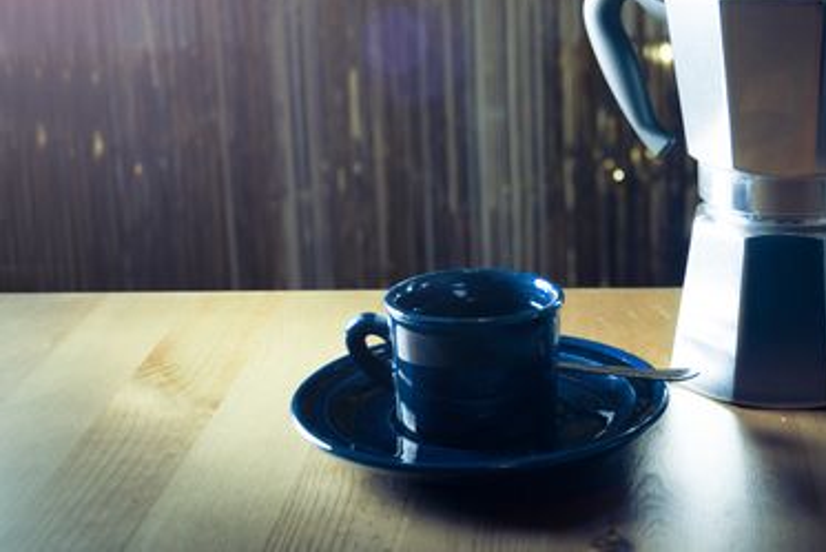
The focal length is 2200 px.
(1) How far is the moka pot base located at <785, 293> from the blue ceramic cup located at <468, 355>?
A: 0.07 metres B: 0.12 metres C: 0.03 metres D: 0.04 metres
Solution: B
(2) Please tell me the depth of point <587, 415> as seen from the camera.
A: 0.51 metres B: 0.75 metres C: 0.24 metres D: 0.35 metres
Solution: B
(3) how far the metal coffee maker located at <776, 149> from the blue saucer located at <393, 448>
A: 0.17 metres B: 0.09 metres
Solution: A
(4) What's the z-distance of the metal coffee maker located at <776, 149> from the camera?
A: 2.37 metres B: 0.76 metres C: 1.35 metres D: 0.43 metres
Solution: B
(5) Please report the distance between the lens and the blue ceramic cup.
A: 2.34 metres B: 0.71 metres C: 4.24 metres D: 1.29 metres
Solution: B
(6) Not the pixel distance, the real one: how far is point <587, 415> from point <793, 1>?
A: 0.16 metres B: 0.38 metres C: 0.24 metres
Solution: A
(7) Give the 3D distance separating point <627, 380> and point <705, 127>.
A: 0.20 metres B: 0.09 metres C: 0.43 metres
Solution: B
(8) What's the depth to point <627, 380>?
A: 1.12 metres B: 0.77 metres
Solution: B
